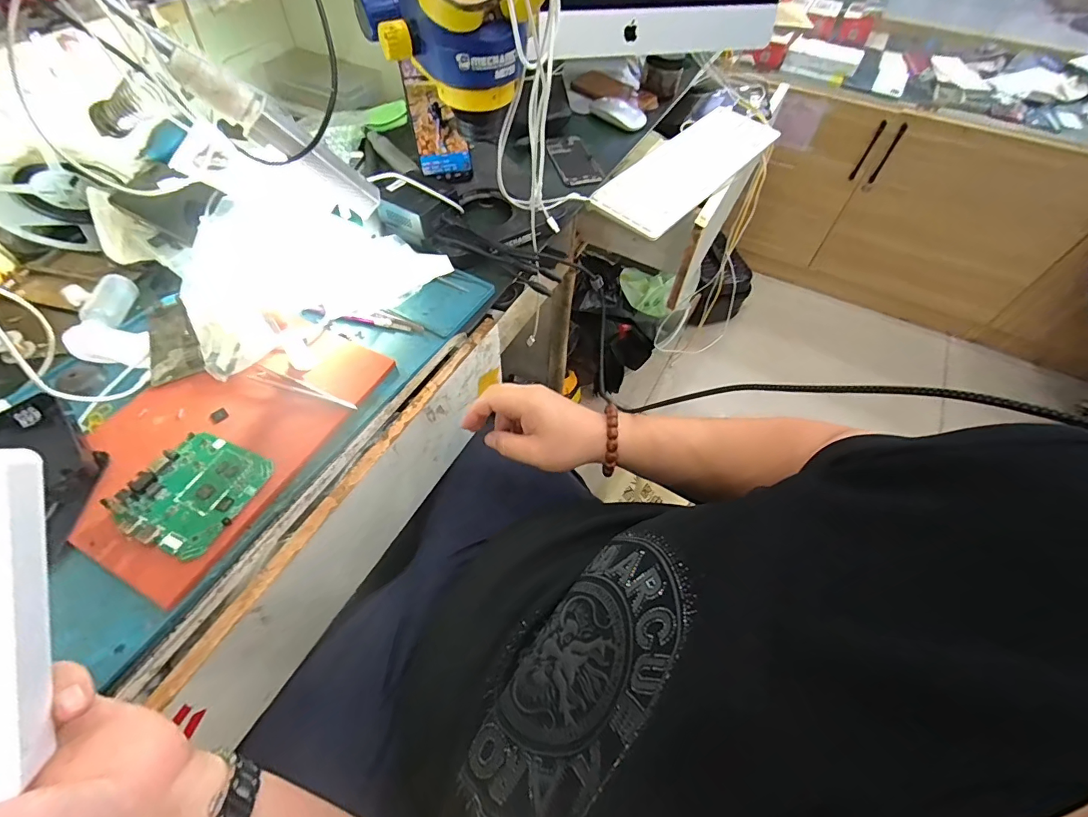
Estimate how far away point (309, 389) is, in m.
0.474
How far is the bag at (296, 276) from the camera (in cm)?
55.8
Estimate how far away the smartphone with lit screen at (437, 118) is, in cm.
64.5
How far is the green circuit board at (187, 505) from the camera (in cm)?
41.2
